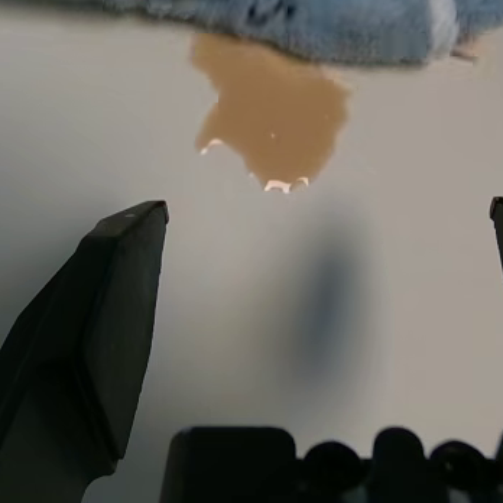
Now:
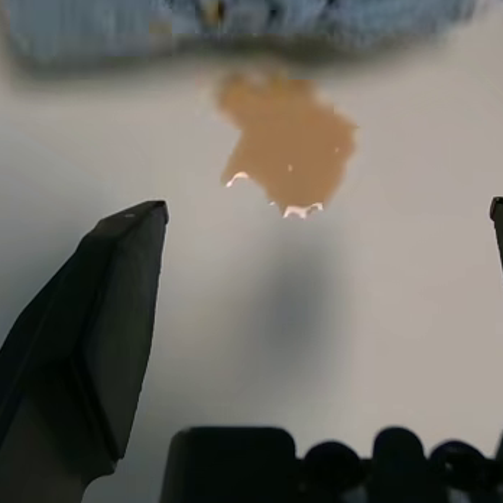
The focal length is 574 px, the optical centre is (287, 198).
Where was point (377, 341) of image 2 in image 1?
[388, 340]
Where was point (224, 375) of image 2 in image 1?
[220, 372]
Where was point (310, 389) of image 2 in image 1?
[313, 390]
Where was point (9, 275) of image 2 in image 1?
out of view
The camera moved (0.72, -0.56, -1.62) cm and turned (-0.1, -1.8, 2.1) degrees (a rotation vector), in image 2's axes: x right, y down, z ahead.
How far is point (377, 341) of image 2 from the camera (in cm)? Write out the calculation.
In image 1: (388, 340)
Lens distortion: small
With the camera's turn undone = (388, 340) rotated by (0.1, 1.8, -2.1) degrees = (412, 336)
Parallax in x = 412 - 377 = 35 px
Pixels from centre = 412 - 287 = 125 px
Depth = (focal length × move right - pixels from centre × move ahead) / parallax = (574 × 0.72 - 125 × (-1.62)) / 35 = (413.28 - (-202.5)) / 35 = 615.78 / 35 = 17.6 cm
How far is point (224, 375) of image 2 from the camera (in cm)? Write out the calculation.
In image 1: (220, 372)
Lens distortion: small
With the camera's turn undone = (220, 372) rotated by (0.1, 1.8, -2.1) degrees = (245, 372)
Parallax in x = 245 - 224 = 21 px
Pixels from centre = 245 - 287 = -42 px
Depth = (focal length × move right - pixels from centre × move ahead) / parallax = (574 × 0.72 - (-42) × (-1.62)) / 21 = (413.28 - 68.04) / 21 = 345.24 / 21 = 16.4 cm
